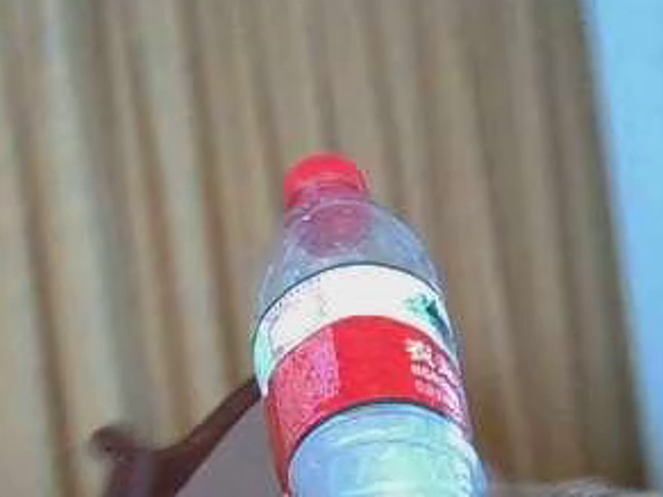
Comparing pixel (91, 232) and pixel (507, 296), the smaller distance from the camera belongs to pixel (91, 232).
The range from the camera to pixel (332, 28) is 2.3 m.
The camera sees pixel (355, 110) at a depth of 2.2 m.
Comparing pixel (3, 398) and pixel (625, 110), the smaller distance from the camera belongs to pixel (3, 398).
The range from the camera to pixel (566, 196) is 2.5 m.
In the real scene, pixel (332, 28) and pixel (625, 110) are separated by 0.7 m, point to point.
